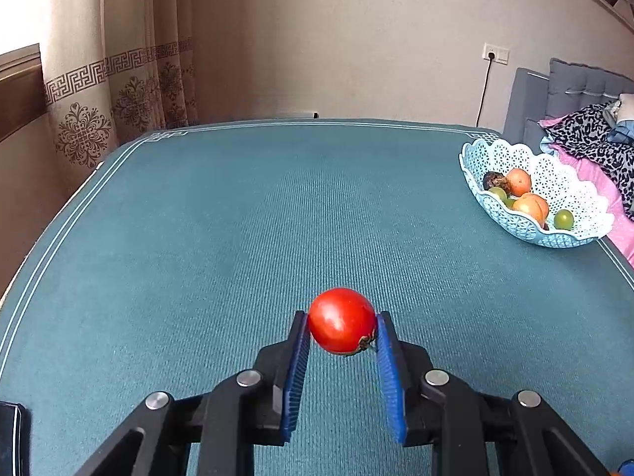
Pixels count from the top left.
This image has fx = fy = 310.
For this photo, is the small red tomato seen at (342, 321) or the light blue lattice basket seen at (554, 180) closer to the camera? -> It looks like the small red tomato is nearer.
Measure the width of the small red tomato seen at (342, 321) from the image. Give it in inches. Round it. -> Around 1 inch across.
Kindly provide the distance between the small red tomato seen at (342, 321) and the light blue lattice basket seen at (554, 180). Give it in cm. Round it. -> Roughly 43 centimeters in a straight line.
